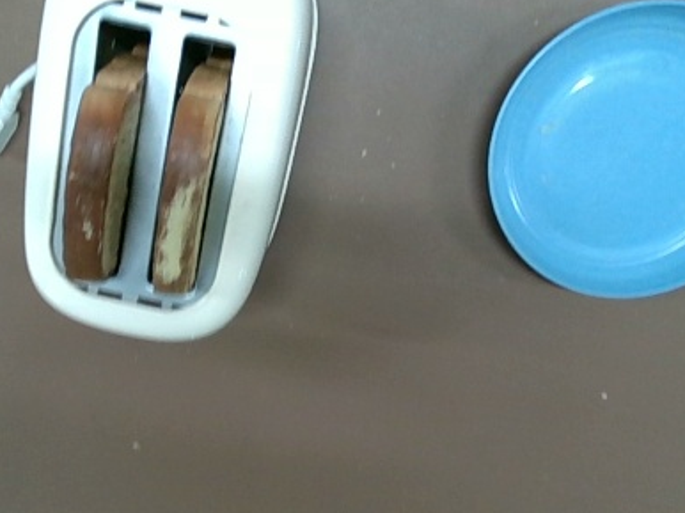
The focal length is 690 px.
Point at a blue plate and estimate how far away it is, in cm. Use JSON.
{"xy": [645, 137], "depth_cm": 46.6}
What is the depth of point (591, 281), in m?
0.490
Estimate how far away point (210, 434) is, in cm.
57.0
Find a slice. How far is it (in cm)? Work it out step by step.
Position in the image: (190, 155)
Endpoints: (163, 171), (210, 179)
Size in the image = sqrt((210 - 163)**2 + (179 - 171)**2) = 48 px
Actual size ~ 2.0 cm
Distance from the camera = focal length * actual size / size in the image = 690 * 2.0 / 48 = 28.8 cm
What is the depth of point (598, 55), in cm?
45.1
